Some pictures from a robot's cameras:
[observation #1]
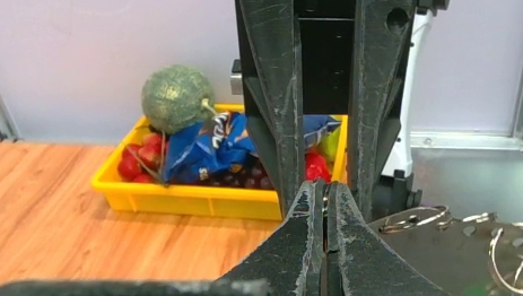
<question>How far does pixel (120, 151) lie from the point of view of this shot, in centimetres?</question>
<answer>82.7 cm.</answer>
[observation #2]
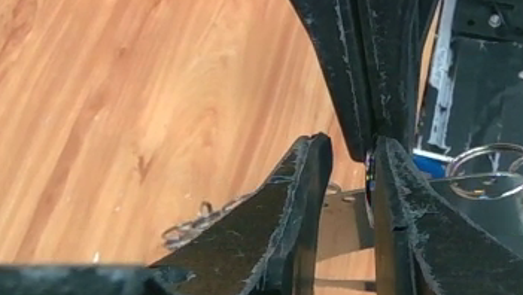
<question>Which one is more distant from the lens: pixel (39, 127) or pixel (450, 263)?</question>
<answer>Pixel (39, 127).</answer>
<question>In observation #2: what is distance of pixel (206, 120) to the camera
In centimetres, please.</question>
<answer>53.2 cm.</answer>
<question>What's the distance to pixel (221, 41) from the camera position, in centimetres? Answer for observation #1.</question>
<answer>86.3 cm.</answer>
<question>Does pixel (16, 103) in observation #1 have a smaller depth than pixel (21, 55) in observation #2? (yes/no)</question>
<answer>No.</answer>
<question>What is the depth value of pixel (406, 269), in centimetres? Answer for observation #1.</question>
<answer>8.1 cm.</answer>
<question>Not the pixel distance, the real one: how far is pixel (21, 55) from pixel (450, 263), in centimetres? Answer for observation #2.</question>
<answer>56.1 cm.</answer>
